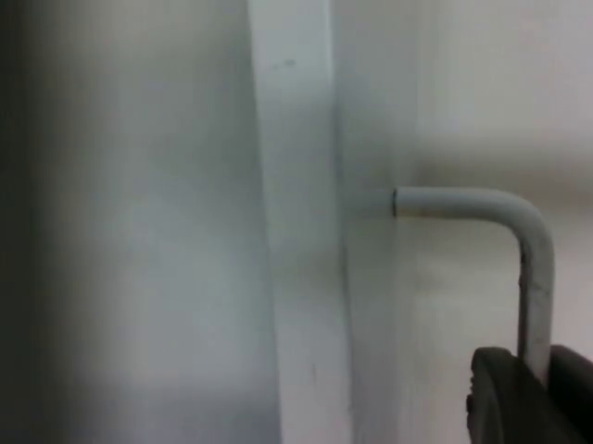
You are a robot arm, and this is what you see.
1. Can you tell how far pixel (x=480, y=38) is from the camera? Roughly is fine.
0.13 m
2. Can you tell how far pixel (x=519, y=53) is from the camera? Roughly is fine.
0.13 m
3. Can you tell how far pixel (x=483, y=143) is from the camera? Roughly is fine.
0.14 m
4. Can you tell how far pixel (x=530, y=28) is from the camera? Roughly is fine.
0.13 m
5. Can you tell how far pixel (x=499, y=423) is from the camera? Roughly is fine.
0.09 m
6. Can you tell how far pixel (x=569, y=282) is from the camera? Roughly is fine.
0.14 m
